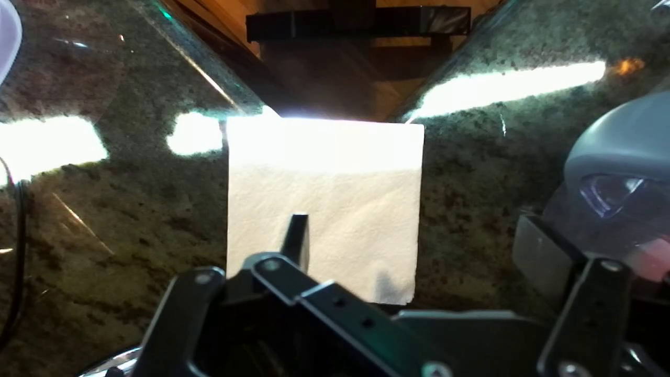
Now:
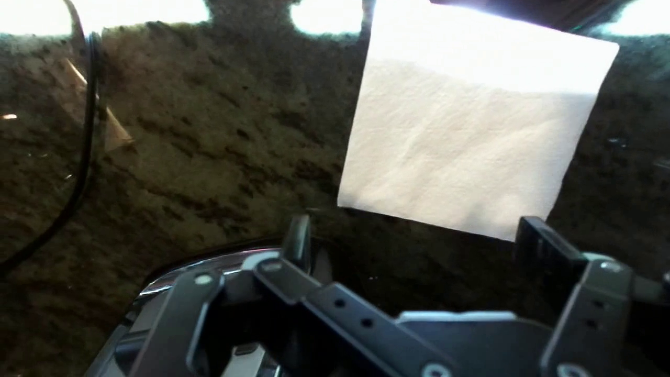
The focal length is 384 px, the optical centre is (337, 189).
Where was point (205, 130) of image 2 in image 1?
[114, 243]
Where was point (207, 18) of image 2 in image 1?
[105, 156]
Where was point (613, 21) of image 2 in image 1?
[418, 107]
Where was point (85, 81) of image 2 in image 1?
[16, 217]
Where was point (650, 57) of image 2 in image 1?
[457, 129]
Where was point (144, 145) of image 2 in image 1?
[66, 263]
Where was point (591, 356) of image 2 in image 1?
on the gripper
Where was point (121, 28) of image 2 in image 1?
[43, 173]
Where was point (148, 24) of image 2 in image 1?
[63, 167]
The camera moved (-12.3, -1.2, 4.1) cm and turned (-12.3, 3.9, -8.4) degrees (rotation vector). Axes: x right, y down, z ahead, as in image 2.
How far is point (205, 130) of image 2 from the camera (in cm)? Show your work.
In image 1: (114, 243)
Lens distortion: small
Corrected for the turn = (114, 243) rotated by (12.3, -3.9, 8.4) degrees = (77, 124)
Shift in x = 77 - 205 = -128 px
Pixels from centre = 77 - 337 = -260 px
Depth = (focal length × move right - pixels from centre × move ahead) / shift = (384 × (-12.3) - (-260) × 4.1) / (-128) = (-4723.2 - (-1066)) / (-128) = -3657.2 / (-128) = 28.6 cm
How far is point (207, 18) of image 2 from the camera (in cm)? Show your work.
In image 1: (105, 156)
Lens distortion: small
Corrected for the turn = (105, 156) rotated by (12.3, -3.9, 8.4) degrees = (68, 27)
Shift in x = 68 - 207 = -139 px
Pixels from centre = 68 - 337 = -269 px
Depth = (focal length × move right - pixels from centre × move ahead) / shift = (384 × (-12.3) - (-269) × 4.1) / (-139) = (-4723.2 - (-1102.9)) / (-139) = -3620.3 / (-139) = 26.0 cm
